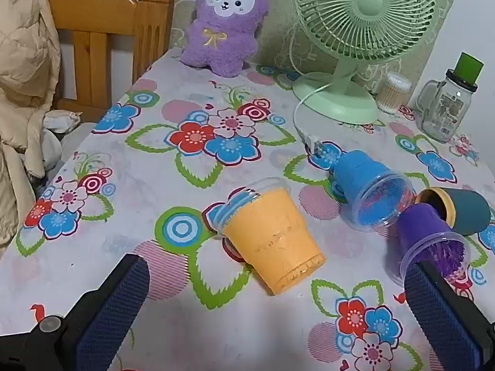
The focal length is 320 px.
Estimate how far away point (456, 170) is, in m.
0.535
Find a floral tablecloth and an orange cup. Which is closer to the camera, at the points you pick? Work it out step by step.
Floral tablecloth: pixel (219, 365), depth ≈ 20.5 cm
Orange cup: pixel (273, 238), depth ≈ 24.5 cm
Depths: 20.5 < 24.5
Closer: floral tablecloth
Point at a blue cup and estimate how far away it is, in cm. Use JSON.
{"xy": [366, 187], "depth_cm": 32.5}
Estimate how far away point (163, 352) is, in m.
0.200
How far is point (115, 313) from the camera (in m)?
0.082
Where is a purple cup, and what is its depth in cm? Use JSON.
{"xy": [426, 238], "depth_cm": 27.4}
